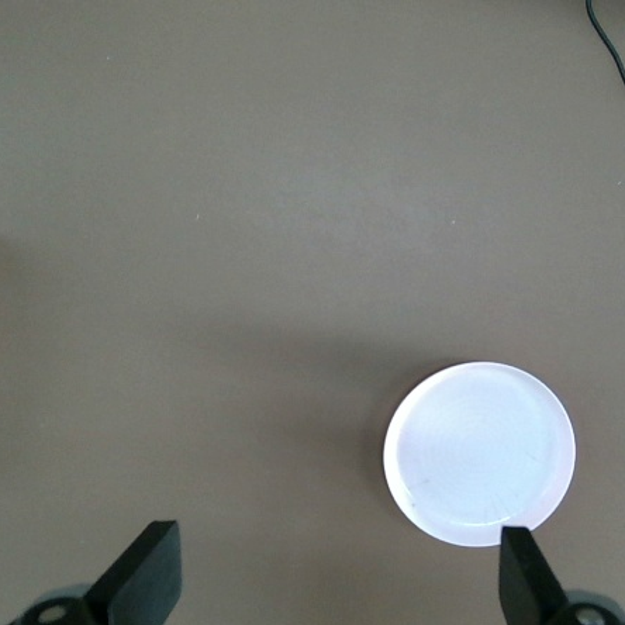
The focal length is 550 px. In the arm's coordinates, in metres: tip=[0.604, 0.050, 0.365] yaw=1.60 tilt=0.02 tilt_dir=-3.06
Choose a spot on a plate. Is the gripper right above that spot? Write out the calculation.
Plate: at (479, 446)
Spot straight below the gripper: (366, 364)
Gap right in the picture: about 0.109 m
Gap up in the picture: about -0.082 m
Picture right, in the arm's axes = (cos(yaw), sin(yaw)) = (cos(1.60), sin(1.60)) = (-0.029, 1.000)
Picture up, in the arm's axes = (-sin(yaw), cos(yaw)) = (-1.000, -0.029)
Move = gap right * picture right + gap up * picture up = 0.109 * (-0.029, 1.000) + (-0.082) * (-1.000, -0.029) = (0.079, 0.111) m
Target = tip + move = (0.604, 0.050) + (0.079, 0.111) = (0.683, 0.161) m
Length of the move = sqrt(0.079^2 + 0.111^2) = 0.136 m
Lined up (within 0.02 m)? 0.136 >= 0.02, so no
